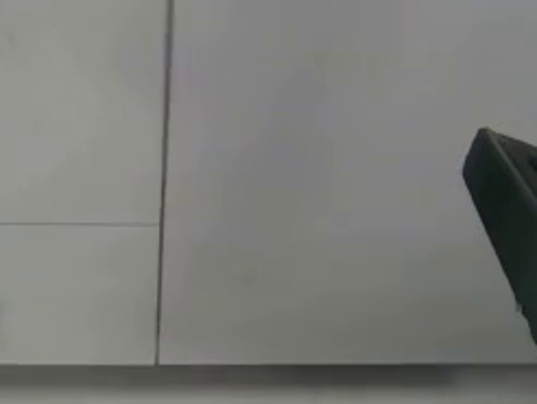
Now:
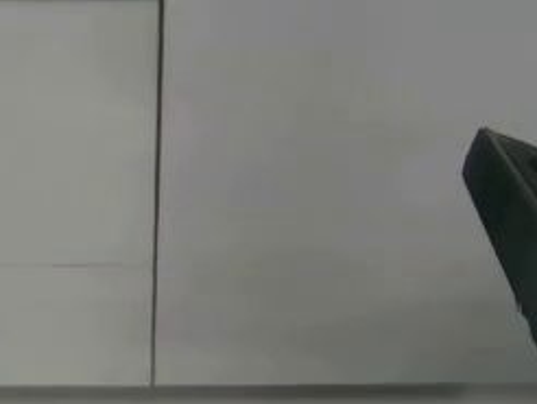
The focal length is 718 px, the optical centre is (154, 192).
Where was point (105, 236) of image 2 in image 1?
[116, 196]
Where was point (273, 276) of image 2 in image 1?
[274, 241]
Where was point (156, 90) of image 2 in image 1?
[166, 41]
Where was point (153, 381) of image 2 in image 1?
[158, 359]
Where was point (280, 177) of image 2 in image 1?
[279, 134]
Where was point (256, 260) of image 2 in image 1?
[257, 224]
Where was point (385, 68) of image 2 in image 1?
[373, 22]
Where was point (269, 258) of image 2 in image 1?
[270, 221]
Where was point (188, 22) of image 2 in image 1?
out of view
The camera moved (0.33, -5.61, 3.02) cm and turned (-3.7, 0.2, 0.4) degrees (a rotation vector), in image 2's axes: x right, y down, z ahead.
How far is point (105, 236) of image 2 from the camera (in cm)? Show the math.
In image 1: (116, 196)
Lens distortion: small
Without the rotation = (116, 196) rotated by (3.7, -0.2, -0.4) degrees = (113, 150)
Parallax in y = 150 - 236 = -86 px
Pixels from centre = 150 - 192 = -42 px
Depth = (focal length * move down - pixels from centre * move ahead) / parallax = (718 * (-5.61) - (-42) * 3.02) / (-86) = (-4027.98 - (-126.84)) / (-86) = -3901.14 / (-86) = 45.4 cm
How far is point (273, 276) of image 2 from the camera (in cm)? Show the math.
In image 1: (274, 241)
Lens distortion: small
Without the rotation = (274, 241) rotated by (3.7, -0.2, -0.4) degrees = (271, 194)
Parallax in y = 194 - 276 = -82 px
Pixels from centre = 194 - 192 = 2 px
Depth = (focal length * move down - pixels from centre * move ahead) / parallax = (718 * (-5.61) - 2 * 3.02) / (-82) = (-4027.98 - 6.04) / (-82) = -4034.02 / (-82) = 49.2 cm
